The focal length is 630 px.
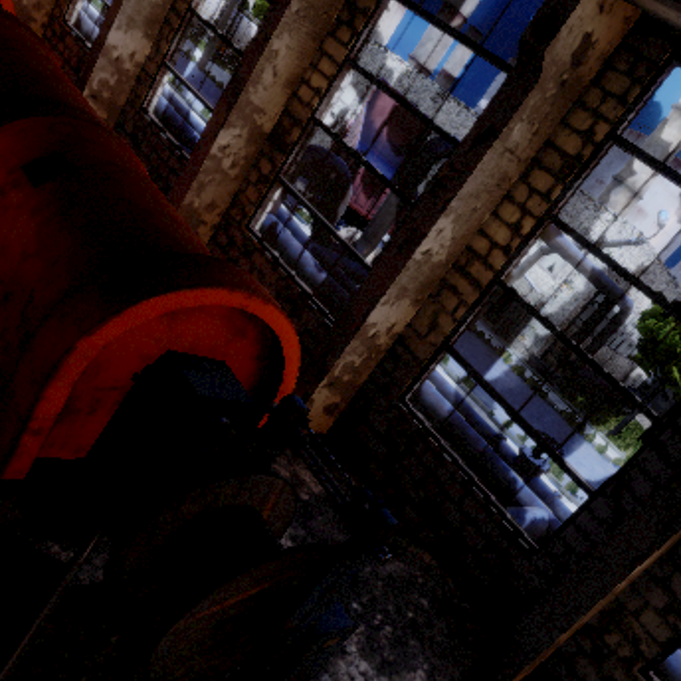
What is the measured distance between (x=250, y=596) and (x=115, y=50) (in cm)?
1268

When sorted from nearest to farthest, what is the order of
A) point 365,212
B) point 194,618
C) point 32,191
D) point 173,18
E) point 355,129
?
1. point 194,618
2. point 32,191
3. point 173,18
4. point 365,212
5. point 355,129

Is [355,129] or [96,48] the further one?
[355,129]

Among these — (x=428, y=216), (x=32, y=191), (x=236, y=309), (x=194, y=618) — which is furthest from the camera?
(x=428, y=216)

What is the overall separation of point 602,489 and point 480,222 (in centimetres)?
372

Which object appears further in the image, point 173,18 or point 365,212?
point 365,212

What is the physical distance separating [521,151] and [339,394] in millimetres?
3894

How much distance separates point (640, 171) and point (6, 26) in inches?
1976

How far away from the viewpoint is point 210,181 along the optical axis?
11374mm

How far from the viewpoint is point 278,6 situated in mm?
10549

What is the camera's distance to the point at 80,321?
5.02 m

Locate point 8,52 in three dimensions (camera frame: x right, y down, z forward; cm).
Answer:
(-376, -320, 830)

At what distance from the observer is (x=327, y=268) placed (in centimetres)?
1592

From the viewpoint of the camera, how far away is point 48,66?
8.56 metres

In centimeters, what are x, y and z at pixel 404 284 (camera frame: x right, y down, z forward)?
(85, -68, 834)

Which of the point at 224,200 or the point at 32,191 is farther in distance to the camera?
the point at 224,200

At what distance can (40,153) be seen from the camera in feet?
22.2

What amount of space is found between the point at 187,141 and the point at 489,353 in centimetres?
1500

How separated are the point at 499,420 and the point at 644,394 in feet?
117

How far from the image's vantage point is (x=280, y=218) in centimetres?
1728

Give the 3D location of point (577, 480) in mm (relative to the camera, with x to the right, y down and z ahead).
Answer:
(2746, 1611, 6991)

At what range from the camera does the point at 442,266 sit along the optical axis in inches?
337

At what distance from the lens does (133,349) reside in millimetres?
5603
